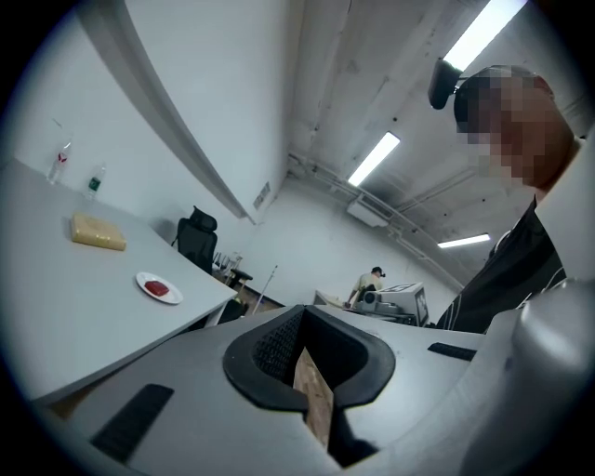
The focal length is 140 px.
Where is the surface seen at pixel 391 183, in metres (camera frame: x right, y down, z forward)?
(1.816, -1.077, 2.406)

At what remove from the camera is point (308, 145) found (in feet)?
7.730

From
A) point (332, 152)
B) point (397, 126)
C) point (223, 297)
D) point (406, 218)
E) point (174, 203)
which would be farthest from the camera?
point (406, 218)

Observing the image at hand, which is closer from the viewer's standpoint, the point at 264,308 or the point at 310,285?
the point at 264,308

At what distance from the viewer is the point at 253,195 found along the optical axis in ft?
7.493

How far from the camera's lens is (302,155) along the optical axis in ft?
8.686

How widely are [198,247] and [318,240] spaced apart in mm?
2581

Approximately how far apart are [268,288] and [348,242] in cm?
220.4

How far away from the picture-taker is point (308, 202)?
11.321ft

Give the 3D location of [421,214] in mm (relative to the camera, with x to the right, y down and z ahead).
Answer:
(2786, -541, 2626)

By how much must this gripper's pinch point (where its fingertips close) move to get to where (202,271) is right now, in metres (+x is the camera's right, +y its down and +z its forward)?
(-0.580, 0.141, 0.606)

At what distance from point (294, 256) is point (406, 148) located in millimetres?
2988

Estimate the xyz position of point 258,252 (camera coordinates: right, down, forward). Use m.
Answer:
(-0.939, 0.333, 3.120)

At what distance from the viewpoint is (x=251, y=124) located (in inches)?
48.82

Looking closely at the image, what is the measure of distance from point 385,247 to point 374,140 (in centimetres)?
269.9

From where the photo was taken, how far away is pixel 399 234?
10.425 feet

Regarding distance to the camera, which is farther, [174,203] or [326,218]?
[326,218]

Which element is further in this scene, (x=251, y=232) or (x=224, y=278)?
(x=251, y=232)

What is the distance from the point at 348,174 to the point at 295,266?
235.6 cm

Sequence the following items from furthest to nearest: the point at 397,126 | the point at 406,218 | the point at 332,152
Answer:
the point at 406,218 > the point at 332,152 > the point at 397,126

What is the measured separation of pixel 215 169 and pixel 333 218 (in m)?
2.823

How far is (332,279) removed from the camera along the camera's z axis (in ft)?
10.561

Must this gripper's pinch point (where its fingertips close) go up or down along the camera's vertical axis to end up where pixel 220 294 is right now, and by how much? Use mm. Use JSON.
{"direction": "down", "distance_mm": 217}

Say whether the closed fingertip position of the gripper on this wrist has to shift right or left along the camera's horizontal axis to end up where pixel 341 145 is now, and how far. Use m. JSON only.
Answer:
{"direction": "right", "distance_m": 0.734}

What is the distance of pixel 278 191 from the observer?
342.4 centimetres

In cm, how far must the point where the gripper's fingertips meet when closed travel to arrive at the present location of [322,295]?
297.8

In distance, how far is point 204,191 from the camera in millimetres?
1358
